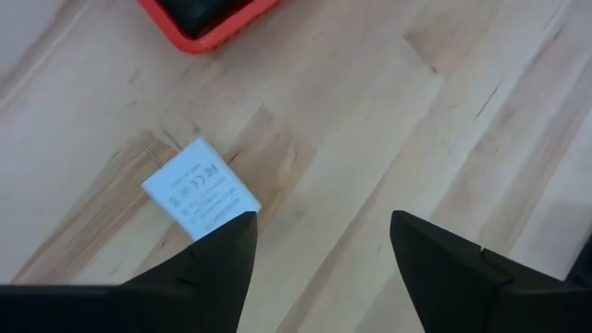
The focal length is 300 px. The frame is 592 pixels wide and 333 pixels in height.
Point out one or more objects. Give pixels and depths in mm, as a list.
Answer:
- small white rectangular plastic block (201, 188): 145 mm

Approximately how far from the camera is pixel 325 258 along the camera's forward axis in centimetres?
18.8

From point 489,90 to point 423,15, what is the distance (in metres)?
0.075

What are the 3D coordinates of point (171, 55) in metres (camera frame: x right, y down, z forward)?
(-0.067, -0.060, 0.157)

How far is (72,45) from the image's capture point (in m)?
0.145

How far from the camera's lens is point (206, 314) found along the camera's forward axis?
0.205ft

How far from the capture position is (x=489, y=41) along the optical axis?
21.4 centimetres

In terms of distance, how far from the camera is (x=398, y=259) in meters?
0.100

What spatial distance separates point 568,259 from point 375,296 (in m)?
0.181

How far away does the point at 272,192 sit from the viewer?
17.6 centimetres

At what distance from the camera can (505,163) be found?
0.736 ft

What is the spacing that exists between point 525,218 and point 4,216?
0.332 metres

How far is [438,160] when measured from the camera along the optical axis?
20.7 centimetres

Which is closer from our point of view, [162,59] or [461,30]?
[162,59]

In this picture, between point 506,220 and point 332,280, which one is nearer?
point 332,280

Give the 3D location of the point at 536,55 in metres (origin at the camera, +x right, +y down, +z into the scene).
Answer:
(0.183, -0.087, 0.227)

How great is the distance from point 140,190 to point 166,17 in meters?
0.090

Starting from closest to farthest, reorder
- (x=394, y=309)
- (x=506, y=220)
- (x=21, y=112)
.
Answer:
1. (x=21, y=112)
2. (x=394, y=309)
3. (x=506, y=220)
